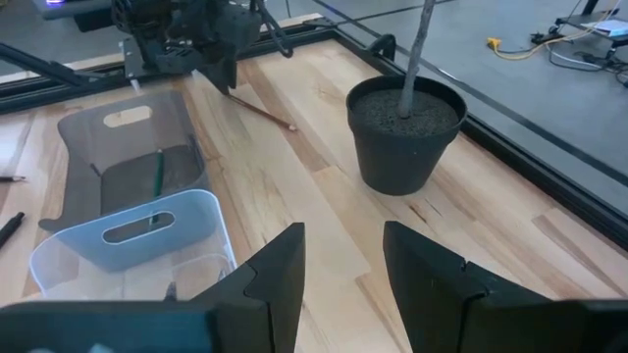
- Exercise: find the lateral displacement from the fingertips to the thin stick at (x=287, y=126). No need to be exact. Reply in plain English.
- The horizontal offset in the image from the tool tip to the thin stick at (x=287, y=126) is 5 centimeters left.
- In the direction the gripper is pointing, how far off is the thin stick at (x=287, y=126)? No need to be exact. Reply in plain English.
- Along the gripper's pointing direction, the thin stick at (x=287, y=126) lies ahead of the fingertips by 38 centimeters.
